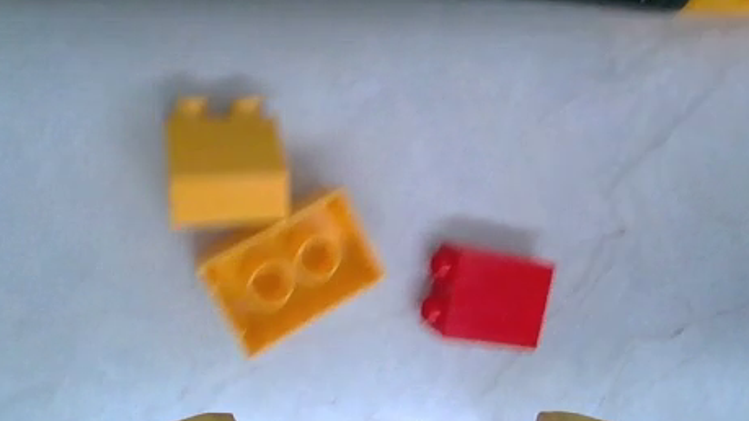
[request] Is the red lego at (488, 297) narrow enough to go between the gripper's fingers at their full opening of 2 centimeters?
[reply] no
[request] The yellow legos is where the red lego at (488, 297) has to end up. Which way does it move, left or right?
[reply] left
